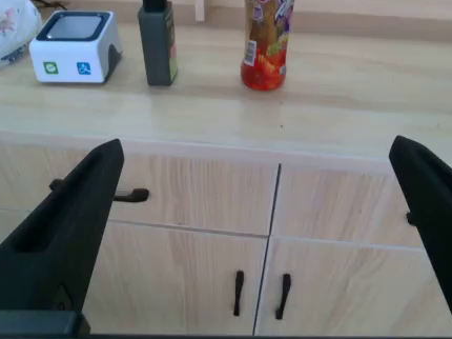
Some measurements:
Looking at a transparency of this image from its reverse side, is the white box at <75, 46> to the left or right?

right

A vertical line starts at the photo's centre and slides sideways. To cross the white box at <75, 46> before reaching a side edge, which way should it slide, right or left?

left

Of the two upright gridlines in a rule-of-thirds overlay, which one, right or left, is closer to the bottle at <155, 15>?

left

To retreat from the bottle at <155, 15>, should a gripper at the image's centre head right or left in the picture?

right

